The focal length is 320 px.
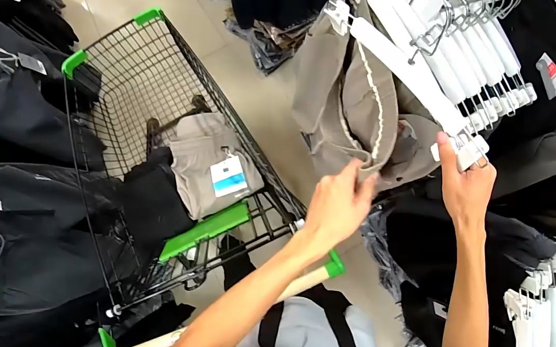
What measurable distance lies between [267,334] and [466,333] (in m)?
0.303

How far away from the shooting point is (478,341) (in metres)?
0.338

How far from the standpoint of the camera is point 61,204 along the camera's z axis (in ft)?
2.289

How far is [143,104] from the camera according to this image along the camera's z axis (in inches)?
42.88

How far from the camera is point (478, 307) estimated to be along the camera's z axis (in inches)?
13.86

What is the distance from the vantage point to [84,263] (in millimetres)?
717

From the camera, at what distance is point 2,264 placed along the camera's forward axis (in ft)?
1.448

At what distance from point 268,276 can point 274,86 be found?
4.303 feet

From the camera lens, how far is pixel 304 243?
41.9cm

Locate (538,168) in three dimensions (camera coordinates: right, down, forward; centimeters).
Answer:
(47.3, -2.6, 43.3)

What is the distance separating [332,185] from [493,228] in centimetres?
37.2

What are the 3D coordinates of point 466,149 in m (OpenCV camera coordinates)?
(0.225, -0.034, 0.332)

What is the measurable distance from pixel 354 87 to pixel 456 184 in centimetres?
25.2

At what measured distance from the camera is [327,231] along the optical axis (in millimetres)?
421

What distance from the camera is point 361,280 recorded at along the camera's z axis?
4.841 ft

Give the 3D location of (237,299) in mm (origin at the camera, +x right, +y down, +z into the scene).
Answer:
(-52, 165, 393)

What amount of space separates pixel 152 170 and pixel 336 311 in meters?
0.639

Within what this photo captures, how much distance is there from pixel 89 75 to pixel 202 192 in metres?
0.592
